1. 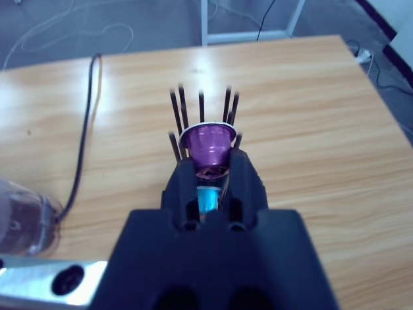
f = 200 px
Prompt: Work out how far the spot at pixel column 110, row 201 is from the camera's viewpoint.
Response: 307 millimeters

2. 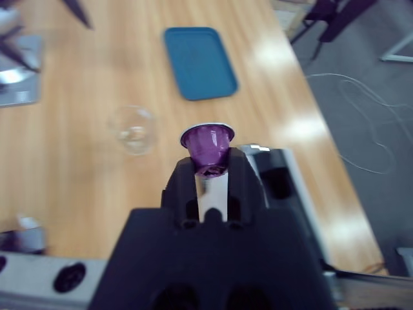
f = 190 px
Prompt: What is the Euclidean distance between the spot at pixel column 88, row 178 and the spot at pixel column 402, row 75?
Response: 3308 millimeters

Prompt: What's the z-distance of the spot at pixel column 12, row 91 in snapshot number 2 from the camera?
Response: 381 millimeters

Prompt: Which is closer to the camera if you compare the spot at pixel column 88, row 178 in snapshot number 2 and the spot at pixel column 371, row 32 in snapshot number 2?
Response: The spot at pixel column 88, row 178 in snapshot number 2

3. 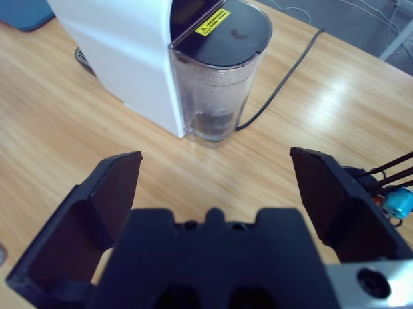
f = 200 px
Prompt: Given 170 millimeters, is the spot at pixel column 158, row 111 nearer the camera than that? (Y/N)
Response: N

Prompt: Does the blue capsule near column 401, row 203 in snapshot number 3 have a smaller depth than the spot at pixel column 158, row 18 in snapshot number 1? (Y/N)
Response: Y

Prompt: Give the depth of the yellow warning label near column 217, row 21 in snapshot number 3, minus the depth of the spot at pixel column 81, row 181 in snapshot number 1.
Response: -123 millimeters

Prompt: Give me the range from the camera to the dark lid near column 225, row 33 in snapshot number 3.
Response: 192 millimeters

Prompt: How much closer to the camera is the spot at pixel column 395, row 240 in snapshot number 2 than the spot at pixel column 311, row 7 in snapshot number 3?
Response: 375 millimeters

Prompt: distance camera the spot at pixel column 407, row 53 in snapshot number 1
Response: 1355 millimeters

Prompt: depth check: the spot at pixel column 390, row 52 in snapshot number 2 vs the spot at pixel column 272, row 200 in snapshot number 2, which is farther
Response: The spot at pixel column 390, row 52 in snapshot number 2

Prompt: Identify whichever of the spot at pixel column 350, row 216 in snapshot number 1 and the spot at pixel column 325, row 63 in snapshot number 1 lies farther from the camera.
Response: The spot at pixel column 325, row 63 in snapshot number 1

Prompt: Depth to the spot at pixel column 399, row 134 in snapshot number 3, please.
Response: 350 millimeters

